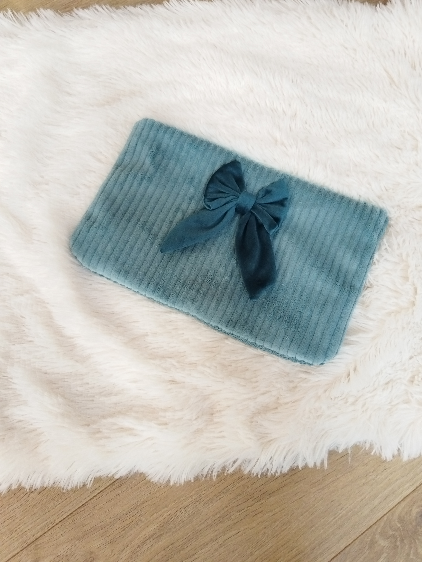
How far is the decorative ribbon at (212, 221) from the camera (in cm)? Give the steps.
Opposite edges: (160, 251), (285, 182)
True span ≈ 14.9 cm
Span in pixels = √((285 − 160)² + (251 − 182)²) = 143 px
Focal length ≈ 420 px
Distance = focal length × true span / span in pixels = 420 × 14.9 / 143 = 43.8 cm
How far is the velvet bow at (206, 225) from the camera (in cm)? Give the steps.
Opposite edges: (161, 251), (284, 181)
True span ≈ 14.8 cm
Span in pixels = √((284 − 161)² + (251 − 181)²) = 142 px
Distance = focal length × true span / span in pixels = 420 × 14.8 / 142 = 43.8 cm
